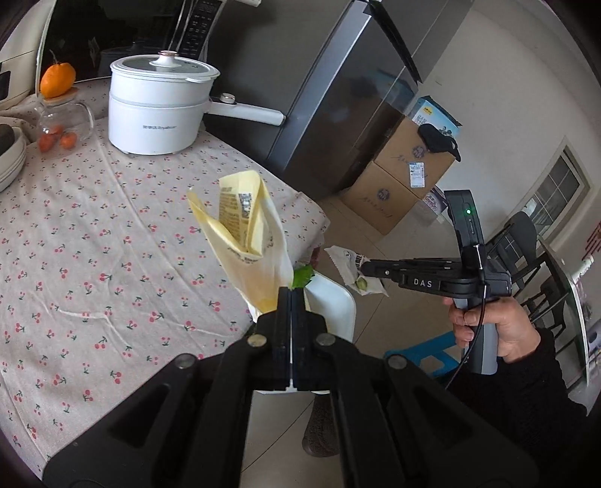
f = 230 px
Looking at this photo, would you say the pale yellow snack bag at (243,232) is nearer to the camera than the grey fridge at (338,94)? Reply YES or NO. -> YES
Looking at this photo, would you say the bin at (338,303) is nearer to the camera than the surface at (338,114)? Reply YES or NO. -> YES
Looking at this photo, would you say the cherry-print tablecloth at (93,244) is nearer to the camera than the blue stool at (432,352)? Reply YES or NO. -> YES
Looking at this photo, would you say the white electric pot at (157,109) is nearer to the camera than the surface at (351,225)? Reply YES or NO. -> YES
Looking at this photo, would you say the surface at (329,424) is nearer to the camera than the surface at (324,80)? Reply YES or NO. -> YES
